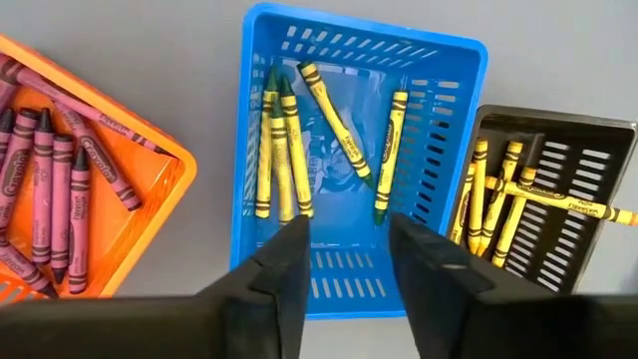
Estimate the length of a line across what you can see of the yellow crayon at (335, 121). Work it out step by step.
Physical span ≈ 9.0 cm
Edge pixels: (304, 62), (371, 187)
Span in pixels = √((371 − 304)² + (187 − 62)²) = 142 px
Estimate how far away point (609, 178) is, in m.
0.197
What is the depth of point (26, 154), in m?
0.170
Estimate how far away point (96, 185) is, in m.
0.186
